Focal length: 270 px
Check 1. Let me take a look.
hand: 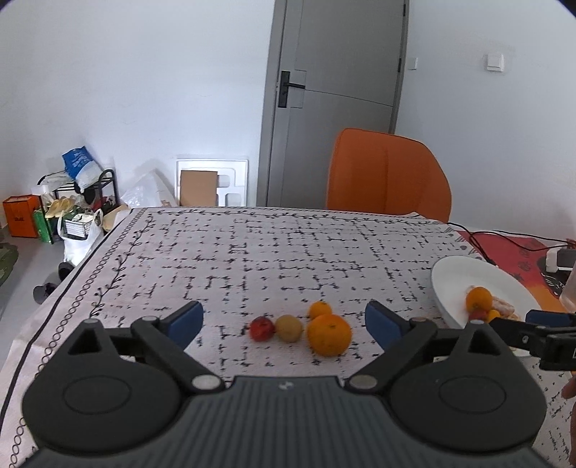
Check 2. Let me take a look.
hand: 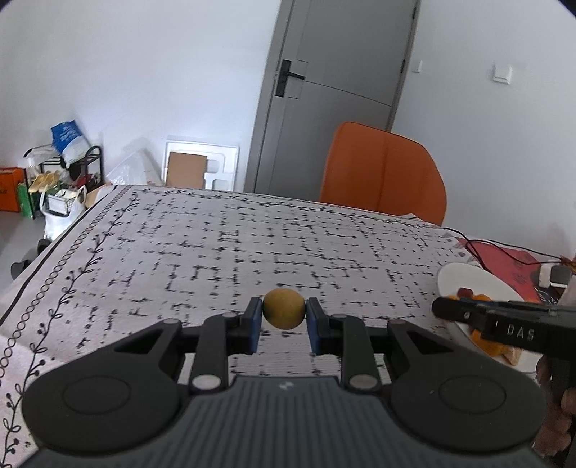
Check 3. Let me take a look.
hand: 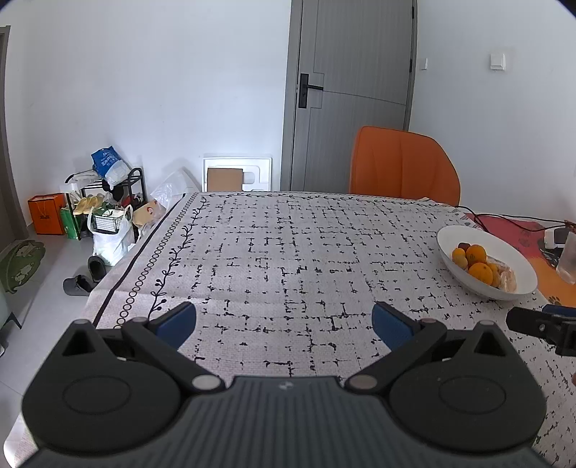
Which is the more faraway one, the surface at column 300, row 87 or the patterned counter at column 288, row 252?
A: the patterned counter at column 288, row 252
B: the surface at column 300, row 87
B
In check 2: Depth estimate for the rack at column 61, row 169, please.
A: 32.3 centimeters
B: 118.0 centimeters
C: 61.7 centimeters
B
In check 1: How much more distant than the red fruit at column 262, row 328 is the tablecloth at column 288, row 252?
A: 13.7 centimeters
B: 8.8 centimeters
A
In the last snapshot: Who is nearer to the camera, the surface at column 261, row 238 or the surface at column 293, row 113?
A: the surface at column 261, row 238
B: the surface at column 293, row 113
A
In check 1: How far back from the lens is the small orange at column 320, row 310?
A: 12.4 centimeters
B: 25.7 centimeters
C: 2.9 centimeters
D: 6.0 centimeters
B
